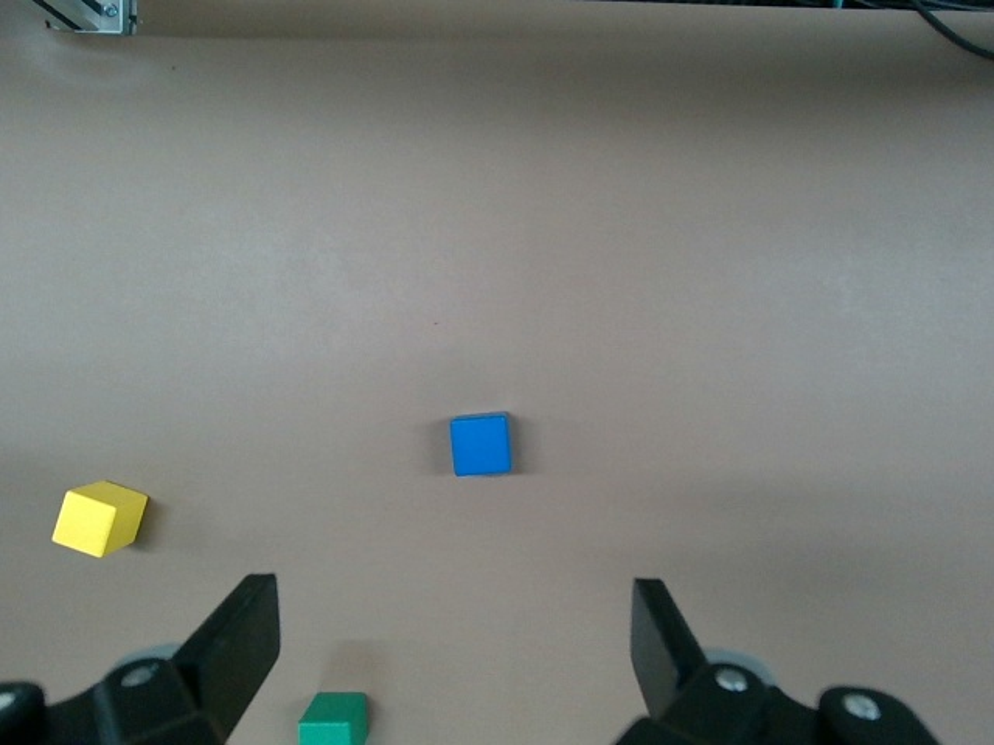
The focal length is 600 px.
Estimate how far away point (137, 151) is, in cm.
58.0
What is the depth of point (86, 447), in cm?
59.2
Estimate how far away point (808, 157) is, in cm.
55.3
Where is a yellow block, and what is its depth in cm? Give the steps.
Pixel: (98, 520)
Edge pixels: (87, 554), (112, 482)
Apparent span = sqrt((112 - 87)**2 + (554 - 482)**2) = 76 px
Real span ~ 7.1 cm
Distance from the camera = focal length * real span / apparent span = 600 * 7.1 / 76 = 56.1 cm
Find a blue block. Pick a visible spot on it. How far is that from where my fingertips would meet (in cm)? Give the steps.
Where the fingertips would meet: at (461, 593), depth ~ 16.4 cm
Blue block: at (479, 444), depth ~ 52.5 cm
Ahead = object depth - fingertip depth = 52.5 - 16.4 = 36.1 cm
Right of the fingertips ~ -0.8 cm
Down from the fingertips ~ 0.1 cm
Straight-line distance = sqrt(ahead**2 + right**2 + down**2) = sqrt(36.1**2 + (-0.8)**2 + 0.1**2) = 36.1 cm
